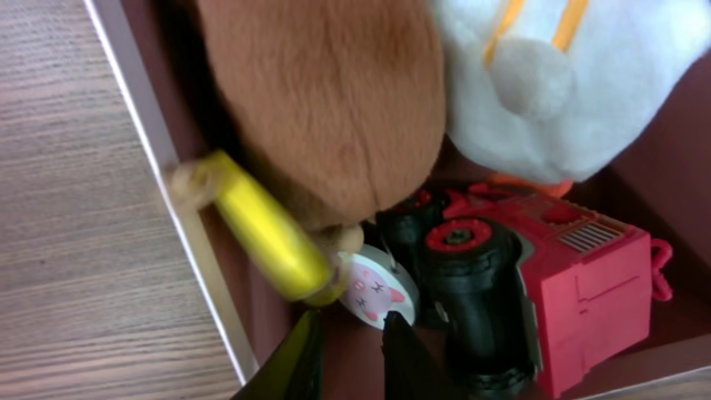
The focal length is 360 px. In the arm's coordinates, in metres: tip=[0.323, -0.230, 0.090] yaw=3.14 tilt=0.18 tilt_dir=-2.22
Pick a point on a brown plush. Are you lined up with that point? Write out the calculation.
Brown plush: pixel (327, 65)
Going straight down, the gripper lands at: (340, 253)
Gap right in the picture: about -0.005 m
Gap up in the picture: about 0.066 m
Picture right, in the arm's axes = (cos(yaw), sin(yaw)) = (cos(3.14), sin(3.14)) = (-1.000, 0.002)
Picture up, in the arm's axes = (-sin(yaw), cos(yaw)) = (-0.002, -1.000)
Move = gap right * picture right + gap up * picture up = -0.005 * (-1.000, 0.002) + 0.066 * (-0.002, -1.000) = (0.005, -0.066) m
Goal = tip + move = (0.323, -0.230) + (0.005, -0.066) = (0.328, -0.296) m
Length of the move = sqrt(0.005^2 + (-0.066)^2) = 0.066 m
Lined up (within 0.02 m)? 0.066 >= 0.02, so no
